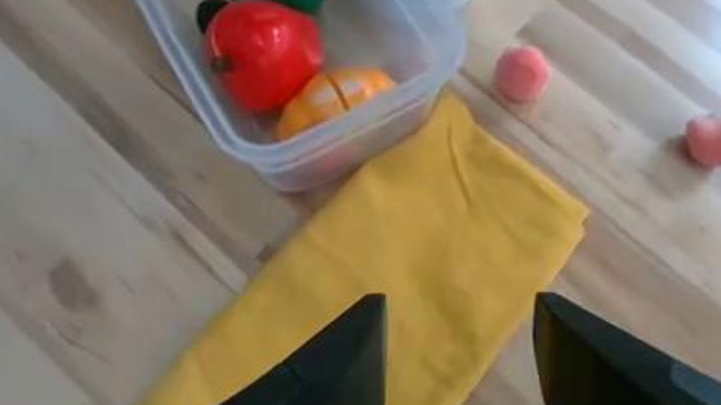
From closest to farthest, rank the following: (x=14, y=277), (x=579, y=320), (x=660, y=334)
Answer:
1. (x=579, y=320)
2. (x=660, y=334)
3. (x=14, y=277)

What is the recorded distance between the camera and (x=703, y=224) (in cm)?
29.9

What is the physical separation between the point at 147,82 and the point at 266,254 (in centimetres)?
13.1

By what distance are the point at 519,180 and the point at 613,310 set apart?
0.09 m

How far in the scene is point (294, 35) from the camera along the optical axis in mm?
296

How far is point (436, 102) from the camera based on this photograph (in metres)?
0.30

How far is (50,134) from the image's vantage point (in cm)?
32.9

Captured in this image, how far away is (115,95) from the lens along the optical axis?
1.107 ft

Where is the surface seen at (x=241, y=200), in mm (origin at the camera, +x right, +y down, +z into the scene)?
(-66, -1, 312)

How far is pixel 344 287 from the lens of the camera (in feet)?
0.92

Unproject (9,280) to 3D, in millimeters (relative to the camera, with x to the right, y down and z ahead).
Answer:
(-182, 41, 300)

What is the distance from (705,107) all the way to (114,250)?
0.36m

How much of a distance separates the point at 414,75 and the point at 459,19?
0.05 m

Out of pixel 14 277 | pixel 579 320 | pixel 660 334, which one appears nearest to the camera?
pixel 579 320

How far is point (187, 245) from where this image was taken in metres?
0.30

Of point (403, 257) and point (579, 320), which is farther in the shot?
point (403, 257)

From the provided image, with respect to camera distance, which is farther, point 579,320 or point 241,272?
point 241,272

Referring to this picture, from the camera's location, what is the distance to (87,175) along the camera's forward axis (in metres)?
0.32

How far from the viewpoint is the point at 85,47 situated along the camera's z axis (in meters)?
0.35

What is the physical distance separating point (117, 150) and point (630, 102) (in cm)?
30.9

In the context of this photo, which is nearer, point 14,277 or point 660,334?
point 660,334

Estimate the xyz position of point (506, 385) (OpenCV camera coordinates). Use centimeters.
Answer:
(7.6, 9.6, 27.3)

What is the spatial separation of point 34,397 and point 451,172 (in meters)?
0.24
